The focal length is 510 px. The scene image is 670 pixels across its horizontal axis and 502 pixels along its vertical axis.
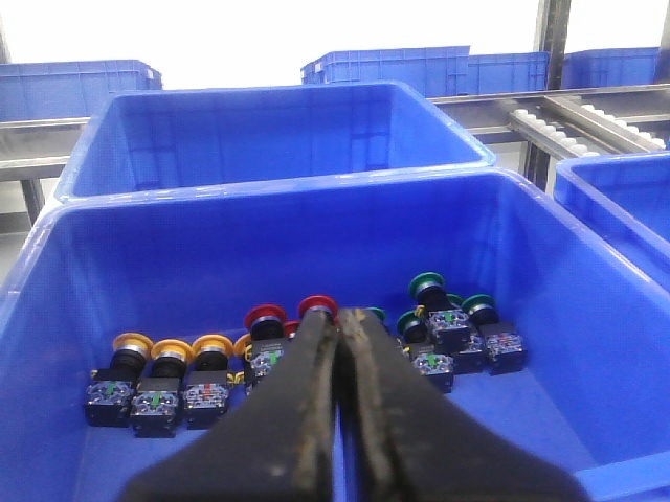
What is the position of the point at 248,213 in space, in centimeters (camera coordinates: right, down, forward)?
(-7.9, -1.3, 46.3)

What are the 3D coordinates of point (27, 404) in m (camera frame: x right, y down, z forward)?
(-0.193, 0.110, 0.323)

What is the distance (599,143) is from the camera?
1.07m

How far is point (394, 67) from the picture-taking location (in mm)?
1514

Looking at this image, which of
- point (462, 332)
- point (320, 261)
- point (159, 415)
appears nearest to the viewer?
point (159, 415)

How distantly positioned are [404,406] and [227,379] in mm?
396

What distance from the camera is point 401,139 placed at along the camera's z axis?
0.76m

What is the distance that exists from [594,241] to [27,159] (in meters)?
1.03

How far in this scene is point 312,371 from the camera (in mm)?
95

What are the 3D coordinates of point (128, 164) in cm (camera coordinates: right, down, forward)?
(-29.2, -8.9, 72.5)

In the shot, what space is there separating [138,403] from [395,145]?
0.52 meters

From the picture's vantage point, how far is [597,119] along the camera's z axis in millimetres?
1093

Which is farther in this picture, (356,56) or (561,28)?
(561,28)

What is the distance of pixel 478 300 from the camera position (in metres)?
0.53

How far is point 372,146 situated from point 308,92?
13.2cm

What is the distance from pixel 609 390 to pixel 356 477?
0.37m

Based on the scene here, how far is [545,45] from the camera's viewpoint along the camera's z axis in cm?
208.4

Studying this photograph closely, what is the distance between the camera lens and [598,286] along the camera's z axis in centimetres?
38.7

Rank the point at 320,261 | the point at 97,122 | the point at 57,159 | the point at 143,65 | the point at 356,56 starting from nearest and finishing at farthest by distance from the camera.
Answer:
the point at 320,261 → the point at 97,122 → the point at 57,159 → the point at 143,65 → the point at 356,56

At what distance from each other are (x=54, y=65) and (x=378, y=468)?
1.49 metres

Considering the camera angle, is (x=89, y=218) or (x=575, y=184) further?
(x=575, y=184)

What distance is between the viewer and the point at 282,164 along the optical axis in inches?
30.99

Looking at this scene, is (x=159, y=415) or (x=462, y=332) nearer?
(x=159, y=415)
